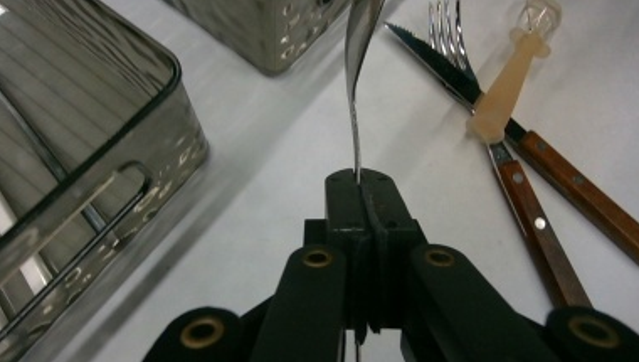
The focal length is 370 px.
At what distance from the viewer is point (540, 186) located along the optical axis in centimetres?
20.9

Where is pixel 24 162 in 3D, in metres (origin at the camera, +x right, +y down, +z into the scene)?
(-0.146, -0.009, 0.182)

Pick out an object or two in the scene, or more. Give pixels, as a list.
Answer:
- thin handle (355, 113)

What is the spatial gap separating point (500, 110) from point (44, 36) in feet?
0.840

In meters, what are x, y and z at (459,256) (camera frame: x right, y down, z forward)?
(0.028, 0.015, 0.072)

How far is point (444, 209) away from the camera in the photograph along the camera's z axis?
20.0 cm

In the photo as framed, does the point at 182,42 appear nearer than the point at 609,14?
Yes

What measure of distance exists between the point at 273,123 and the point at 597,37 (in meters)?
0.233

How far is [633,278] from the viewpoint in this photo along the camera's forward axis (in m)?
0.199

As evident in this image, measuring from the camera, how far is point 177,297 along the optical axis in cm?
17.4

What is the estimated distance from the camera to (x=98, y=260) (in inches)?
6.27

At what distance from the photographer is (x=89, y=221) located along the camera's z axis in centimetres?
17.5

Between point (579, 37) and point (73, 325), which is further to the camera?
point (579, 37)

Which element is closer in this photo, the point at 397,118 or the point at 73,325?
the point at 73,325

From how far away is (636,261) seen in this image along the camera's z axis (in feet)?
0.657

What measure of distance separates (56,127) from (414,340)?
0.664ft

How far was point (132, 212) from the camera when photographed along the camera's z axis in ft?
0.514

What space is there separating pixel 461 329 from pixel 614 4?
31.8 centimetres
